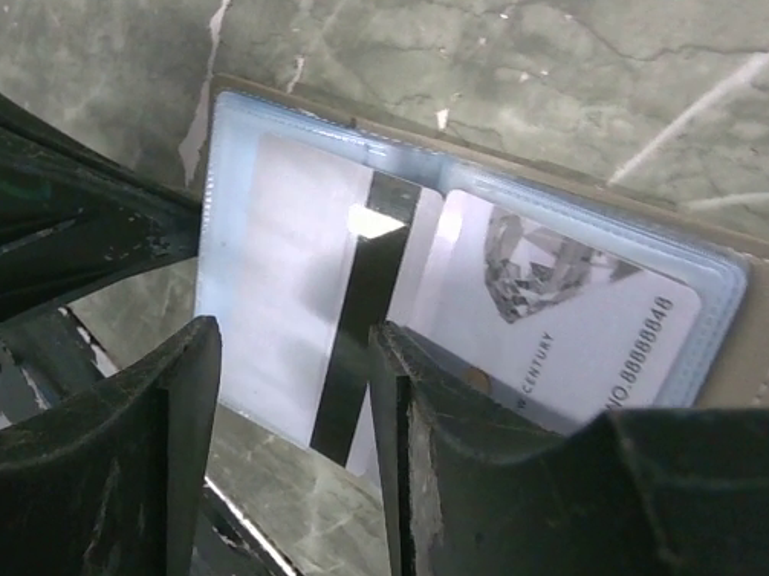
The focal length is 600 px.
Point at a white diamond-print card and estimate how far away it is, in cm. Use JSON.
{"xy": [558, 326], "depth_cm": 11.9}
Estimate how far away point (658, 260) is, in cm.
10.7
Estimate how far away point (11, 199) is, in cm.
16.1
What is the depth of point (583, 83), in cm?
11.9
